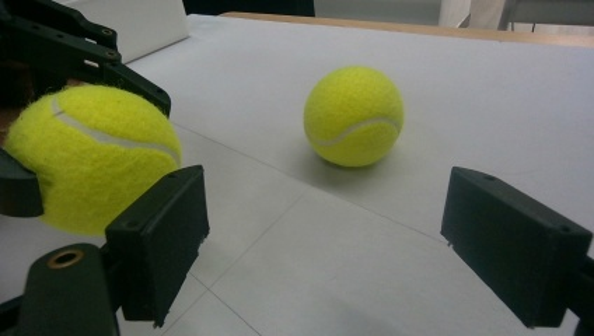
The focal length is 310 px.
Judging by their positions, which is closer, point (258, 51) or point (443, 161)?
point (443, 161)

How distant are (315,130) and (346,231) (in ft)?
0.211

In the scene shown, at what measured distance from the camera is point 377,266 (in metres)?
0.158

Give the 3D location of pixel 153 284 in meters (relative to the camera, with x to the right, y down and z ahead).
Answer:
(-0.032, 0.026, 0.067)

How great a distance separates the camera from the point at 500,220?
6.6 centimetres

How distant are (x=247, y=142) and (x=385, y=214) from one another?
133mm

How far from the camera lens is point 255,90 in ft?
1.097

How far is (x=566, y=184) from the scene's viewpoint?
18.2 cm

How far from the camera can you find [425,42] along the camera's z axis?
0.374m

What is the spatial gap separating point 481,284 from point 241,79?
1.025ft

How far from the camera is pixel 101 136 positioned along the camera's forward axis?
113 mm

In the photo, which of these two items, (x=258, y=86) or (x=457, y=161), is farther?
(x=258, y=86)

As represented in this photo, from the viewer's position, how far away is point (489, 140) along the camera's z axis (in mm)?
221

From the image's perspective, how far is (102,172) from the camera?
113mm

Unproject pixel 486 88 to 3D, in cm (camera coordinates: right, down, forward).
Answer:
(17.3, -7.2, 27.5)

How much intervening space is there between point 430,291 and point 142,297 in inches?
5.07

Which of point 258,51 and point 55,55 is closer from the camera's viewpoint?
point 55,55
